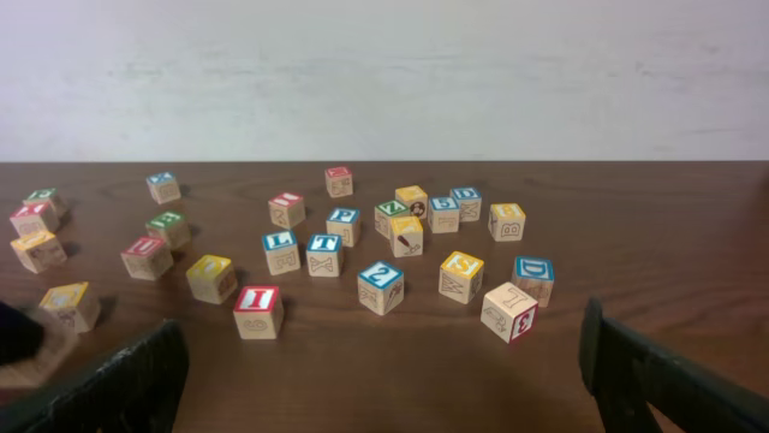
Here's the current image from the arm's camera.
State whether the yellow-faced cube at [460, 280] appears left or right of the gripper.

right

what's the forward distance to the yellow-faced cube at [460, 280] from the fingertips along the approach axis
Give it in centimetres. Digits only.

21.3

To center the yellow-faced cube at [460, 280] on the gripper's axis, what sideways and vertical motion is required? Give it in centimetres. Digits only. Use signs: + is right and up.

6.8, -12.2

